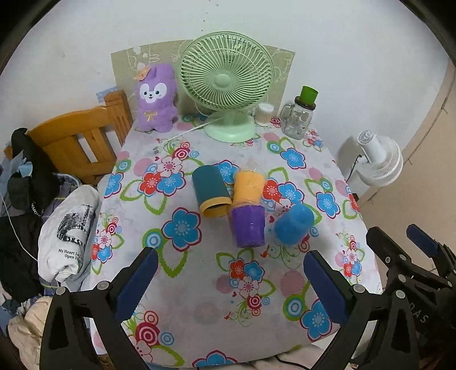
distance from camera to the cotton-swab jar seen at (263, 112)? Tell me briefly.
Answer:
21.0 in.
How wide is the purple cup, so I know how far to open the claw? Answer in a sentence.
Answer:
I'd estimate 2.6 in.
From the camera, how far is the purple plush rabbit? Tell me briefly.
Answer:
Close to 16.4 in.
